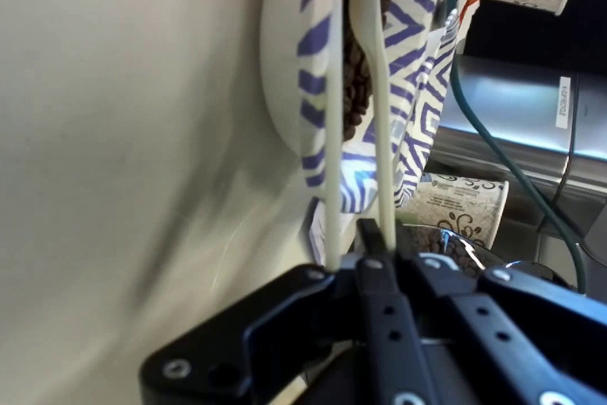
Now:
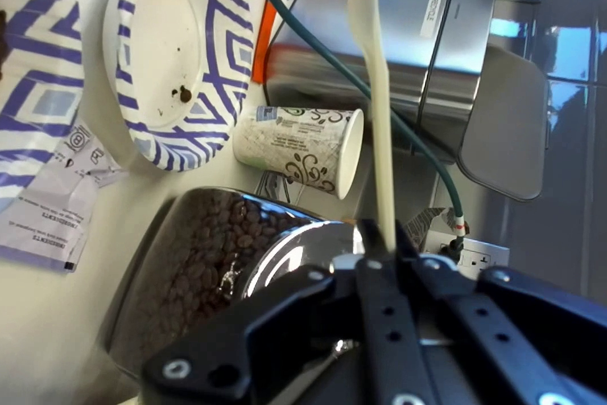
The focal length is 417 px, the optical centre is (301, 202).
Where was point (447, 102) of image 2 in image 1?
[585, 185]
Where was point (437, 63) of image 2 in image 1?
[576, 150]
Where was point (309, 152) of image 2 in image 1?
[465, 212]
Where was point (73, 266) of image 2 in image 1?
hidden
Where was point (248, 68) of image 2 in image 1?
[434, 133]
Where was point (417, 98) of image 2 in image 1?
[558, 179]
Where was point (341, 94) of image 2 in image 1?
[480, 168]
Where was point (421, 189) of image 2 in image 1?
hidden
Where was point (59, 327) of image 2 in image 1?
hidden
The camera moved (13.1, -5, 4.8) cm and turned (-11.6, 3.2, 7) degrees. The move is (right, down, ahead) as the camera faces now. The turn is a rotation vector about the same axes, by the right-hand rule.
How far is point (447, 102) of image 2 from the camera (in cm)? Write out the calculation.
Match in image 1: (585, 185)
Lens distortion: small
With the camera's turn undone = (585, 185) rotated by (11.6, -3.2, -7) degrees = (553, 67)
Disparity in x = 553 - 447 = 106 px
Pixels from centre = 553 - 301 = 252 px
Depth = (focal length * move right - pixels from centre * move ahead) / disparity = (417 * 13.1 - 252 * 4.8) / 106 = (5462.7 - 1209.6) / 106 = 4253.1 / 106 = 40.1 cm
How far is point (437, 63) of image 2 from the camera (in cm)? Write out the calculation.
Match in image 1: (576, 150)
Lens distortion: small
With the camera's turn undone = (576, 150) rotated by (11.6, -3.2, -7) degrees = (544, 31)
Disparity in x = 544 - 437 = 107 px
Pixels from centre = 544 - 301 = 243 px
Depth = (focal length * move right - pixels from centre * move ahead) / disparity = (417 * 13.1 - 243 * 4.8) / 107 = (5462.7 - 1166.4) / 107 = 4296.3 / 107 = 40.2 cm
